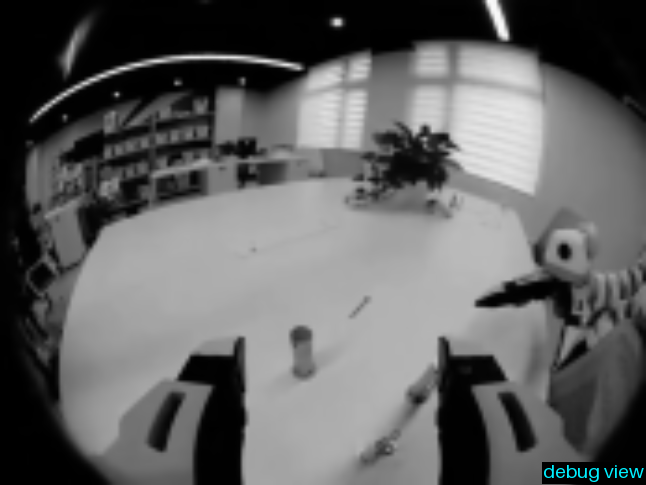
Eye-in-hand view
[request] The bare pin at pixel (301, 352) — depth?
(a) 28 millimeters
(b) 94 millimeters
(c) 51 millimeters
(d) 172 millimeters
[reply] (d) 172 millimeters
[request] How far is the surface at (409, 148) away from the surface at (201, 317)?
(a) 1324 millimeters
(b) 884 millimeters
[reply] (b) 884 millimeters
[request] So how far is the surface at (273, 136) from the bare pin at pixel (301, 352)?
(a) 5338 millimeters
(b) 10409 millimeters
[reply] (a) 5338 millimeters
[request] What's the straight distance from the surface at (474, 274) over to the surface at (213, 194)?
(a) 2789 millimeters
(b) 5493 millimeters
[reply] (a) 2789 millimeters
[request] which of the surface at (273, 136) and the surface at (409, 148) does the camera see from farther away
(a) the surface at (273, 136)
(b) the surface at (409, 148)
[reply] (a) the surface at (273, 136)
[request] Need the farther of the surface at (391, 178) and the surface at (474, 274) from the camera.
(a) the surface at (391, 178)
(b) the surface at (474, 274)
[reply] (a) the surface at (391, 178)
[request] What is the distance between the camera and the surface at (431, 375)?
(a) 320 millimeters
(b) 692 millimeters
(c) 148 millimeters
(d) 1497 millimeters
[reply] (c) 148 millimeters
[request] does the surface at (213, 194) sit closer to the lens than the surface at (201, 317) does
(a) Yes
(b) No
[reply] (b) No
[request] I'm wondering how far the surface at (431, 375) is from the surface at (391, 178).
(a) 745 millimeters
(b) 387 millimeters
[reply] (a) 745 millimeters
